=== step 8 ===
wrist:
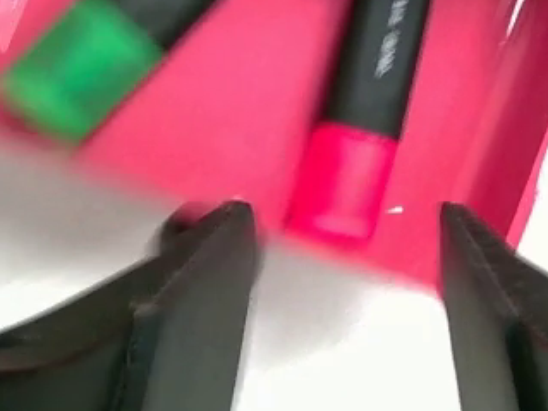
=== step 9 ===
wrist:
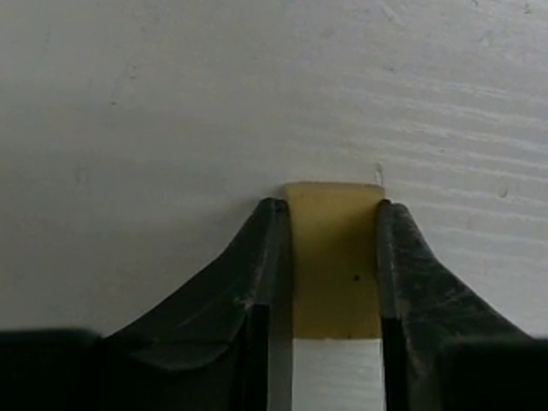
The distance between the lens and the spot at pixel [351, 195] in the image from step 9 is 14 cm.
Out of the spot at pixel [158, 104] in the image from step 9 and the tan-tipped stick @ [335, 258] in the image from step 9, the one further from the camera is the spot at pixel [158, 104] in the image from step 9.
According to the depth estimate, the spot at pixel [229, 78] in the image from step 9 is 15 cm from the camera.
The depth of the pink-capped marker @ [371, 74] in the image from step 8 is 20 cm.
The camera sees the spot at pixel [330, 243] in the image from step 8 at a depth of 20 cm.
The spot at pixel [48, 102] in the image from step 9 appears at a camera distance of 15 cm.
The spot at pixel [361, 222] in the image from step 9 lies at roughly 13 cm from the camera.
